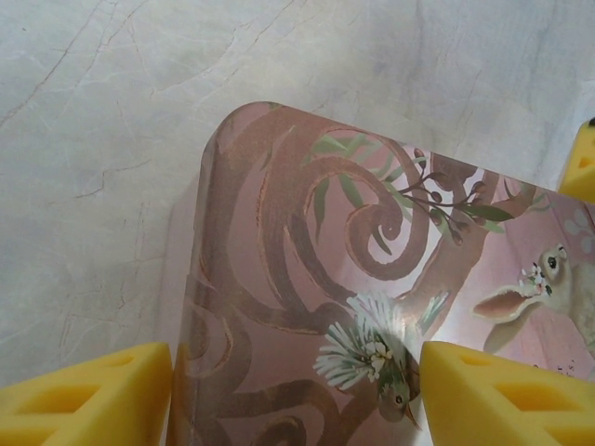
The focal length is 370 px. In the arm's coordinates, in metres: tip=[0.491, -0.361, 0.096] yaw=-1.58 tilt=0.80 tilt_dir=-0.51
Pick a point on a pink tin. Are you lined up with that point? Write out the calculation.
Pink tin: pixel (280, 307)
Where the gripper would land, going straight down: (295, 362)
Gap right in the picture: about -0.011 m
Gap up in the picture: about 0.014 m
Picture right, in the arm's axes = (cos(yaw), sin(yaw)) = (cos(-1.58), sin(-1.58)) = (-0.009, -1.000)
Picture up, in the arm's axes = (-sin(yaw), cos(yaw)) = (1.000, -0.009)
Move = gap right * picture right + gap up * picture up = -0.011 * (-0.009, -1.000) + 0.014 * (1.000, -0.009) = (0.014, 0.011) m
Goal = tip + move = (0.491, -0.361) + (0.014, 0.011) = (0.505, -0.350) m
Length of the move = sqrt(0.014^2 + 0.011^2) = 0.018 m
Lined up (within 0.02 m)? 0.018 < 0.02, so yes
